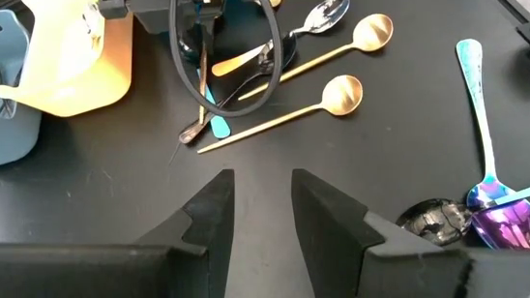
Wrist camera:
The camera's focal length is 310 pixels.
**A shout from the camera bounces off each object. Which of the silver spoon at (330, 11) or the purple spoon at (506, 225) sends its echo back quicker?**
the purple spoon

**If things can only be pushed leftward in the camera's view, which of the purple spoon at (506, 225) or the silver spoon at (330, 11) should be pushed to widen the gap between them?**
the silver spoon

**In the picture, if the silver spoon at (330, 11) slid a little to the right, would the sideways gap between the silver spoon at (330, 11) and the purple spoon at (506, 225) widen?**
no

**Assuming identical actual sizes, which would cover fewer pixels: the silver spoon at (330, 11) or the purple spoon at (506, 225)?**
the silver spoon

